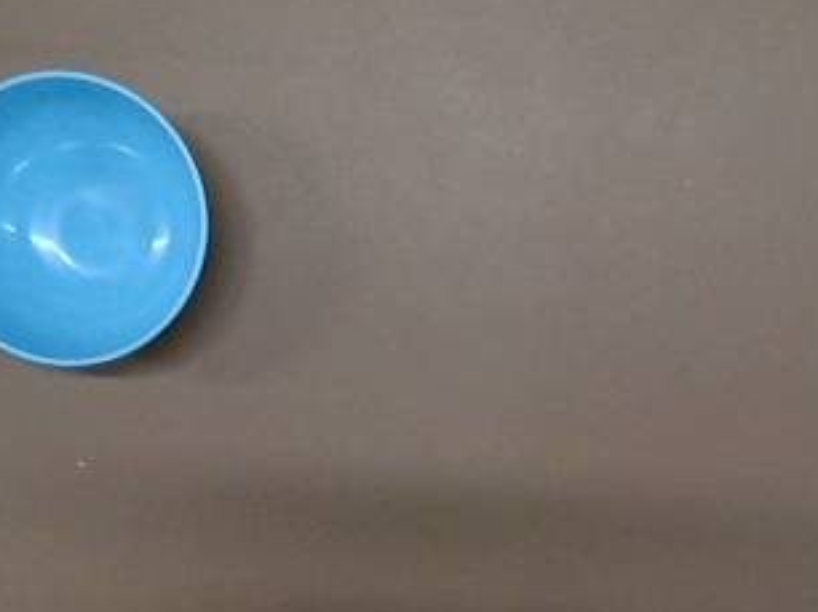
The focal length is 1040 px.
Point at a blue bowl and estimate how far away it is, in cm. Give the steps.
Pixel: (62, 212)
Edge pixels: (64, 73), (64, 364)
Size in the image = 364 - 73 = 291 px
Real size: about 13.5 cm
Distance = focal length * real size / size in the image = 1040 * 13.5 / 291 = 48.2 cm
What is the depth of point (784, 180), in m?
0.514
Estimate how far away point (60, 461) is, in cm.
54.3
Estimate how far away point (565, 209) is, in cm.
51.8
